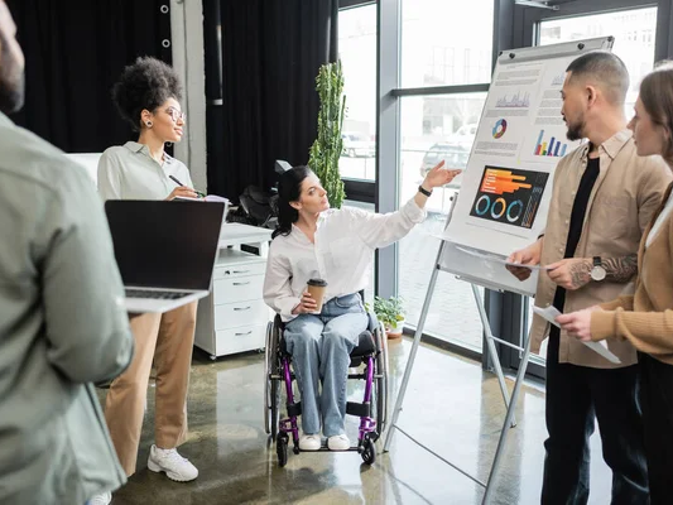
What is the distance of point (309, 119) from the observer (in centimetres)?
471

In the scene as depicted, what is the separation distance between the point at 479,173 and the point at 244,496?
1.47 meters

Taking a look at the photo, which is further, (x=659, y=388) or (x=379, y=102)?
(x=379, y=102)

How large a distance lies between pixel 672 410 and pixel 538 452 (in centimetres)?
143

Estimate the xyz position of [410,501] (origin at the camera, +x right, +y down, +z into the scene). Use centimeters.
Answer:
(26, 88, 256)

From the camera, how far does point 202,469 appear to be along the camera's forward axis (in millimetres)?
2855

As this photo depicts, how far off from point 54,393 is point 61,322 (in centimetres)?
12

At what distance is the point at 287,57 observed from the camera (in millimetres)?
4866

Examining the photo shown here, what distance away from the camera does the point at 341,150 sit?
429 centimetres

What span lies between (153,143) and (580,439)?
5.84ft

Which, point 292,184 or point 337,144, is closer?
point 292,184

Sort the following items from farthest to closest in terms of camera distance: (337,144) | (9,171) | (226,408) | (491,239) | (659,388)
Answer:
(337,144), (226,408), (491,239), (659,388), (9,171)

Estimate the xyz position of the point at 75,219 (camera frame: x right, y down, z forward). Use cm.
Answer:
(-35, -5, 98)

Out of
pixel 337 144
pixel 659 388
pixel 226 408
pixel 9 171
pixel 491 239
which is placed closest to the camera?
pixel 9 171

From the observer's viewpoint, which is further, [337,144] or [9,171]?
[337,144]

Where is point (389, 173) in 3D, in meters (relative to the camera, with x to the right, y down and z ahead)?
(0.33, -0.49, 4.52)

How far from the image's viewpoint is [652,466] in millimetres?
1671

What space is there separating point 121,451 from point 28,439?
64.9 inches

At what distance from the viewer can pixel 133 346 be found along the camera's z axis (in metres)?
1.11

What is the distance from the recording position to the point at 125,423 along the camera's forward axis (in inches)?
101

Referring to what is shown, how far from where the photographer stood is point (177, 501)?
2593 millimetres

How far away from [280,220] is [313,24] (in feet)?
6.81

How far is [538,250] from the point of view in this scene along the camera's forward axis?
87.8 inches
